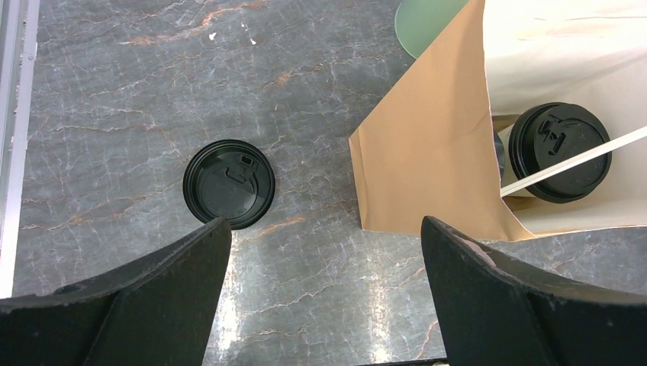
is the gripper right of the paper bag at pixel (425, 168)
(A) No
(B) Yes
A
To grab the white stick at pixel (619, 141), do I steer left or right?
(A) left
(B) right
B
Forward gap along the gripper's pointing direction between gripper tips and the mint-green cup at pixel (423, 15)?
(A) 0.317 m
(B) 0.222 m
A
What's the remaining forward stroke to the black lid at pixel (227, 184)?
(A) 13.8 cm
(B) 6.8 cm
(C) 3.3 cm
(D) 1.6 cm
A
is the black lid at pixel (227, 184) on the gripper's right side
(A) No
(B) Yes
A
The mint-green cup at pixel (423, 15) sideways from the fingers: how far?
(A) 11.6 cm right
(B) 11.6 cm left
A
